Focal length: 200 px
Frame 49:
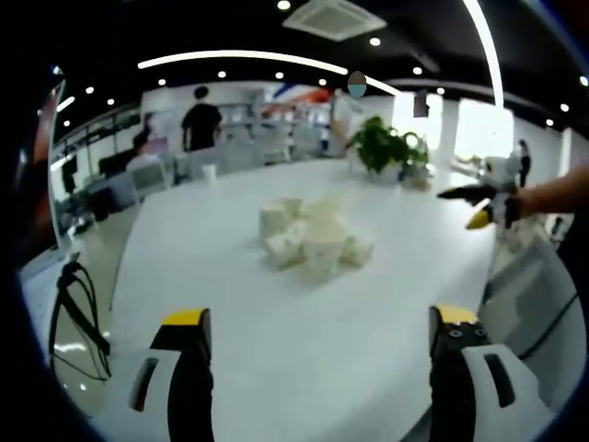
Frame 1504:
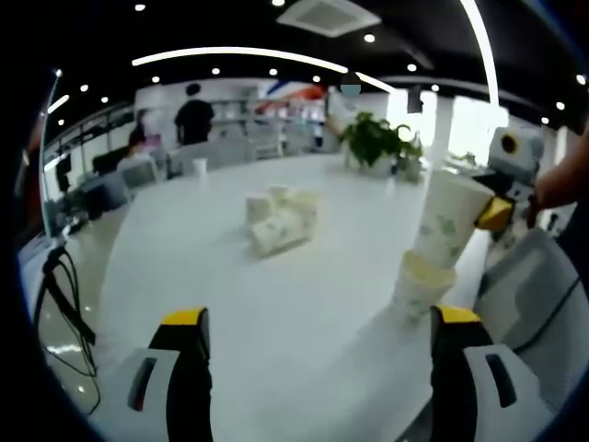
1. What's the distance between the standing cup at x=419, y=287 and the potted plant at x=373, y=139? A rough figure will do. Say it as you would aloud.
seventy-five centimetres
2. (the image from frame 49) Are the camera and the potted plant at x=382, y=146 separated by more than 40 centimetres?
yes
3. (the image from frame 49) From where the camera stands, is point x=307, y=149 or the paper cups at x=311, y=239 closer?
the paper cups at x=311, y=239
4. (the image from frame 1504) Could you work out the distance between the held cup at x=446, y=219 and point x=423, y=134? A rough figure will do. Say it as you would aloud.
five hundred fifty-four centimetres
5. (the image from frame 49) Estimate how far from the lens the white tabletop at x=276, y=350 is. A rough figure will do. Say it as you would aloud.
twenty-one centimetres
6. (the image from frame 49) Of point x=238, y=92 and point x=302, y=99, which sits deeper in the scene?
point x=302, y=99
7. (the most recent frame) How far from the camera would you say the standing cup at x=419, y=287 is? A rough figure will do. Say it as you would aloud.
seventeen centimetres
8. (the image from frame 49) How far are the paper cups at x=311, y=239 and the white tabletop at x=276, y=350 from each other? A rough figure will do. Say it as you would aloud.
sixteen centimetres
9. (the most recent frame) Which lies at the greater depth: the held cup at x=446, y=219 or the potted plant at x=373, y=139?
the potted plant
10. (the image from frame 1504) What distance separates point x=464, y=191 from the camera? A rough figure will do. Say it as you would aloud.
twelve centimetres
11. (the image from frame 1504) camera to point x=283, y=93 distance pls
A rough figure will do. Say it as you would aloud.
four hundred sixty-four centimetres
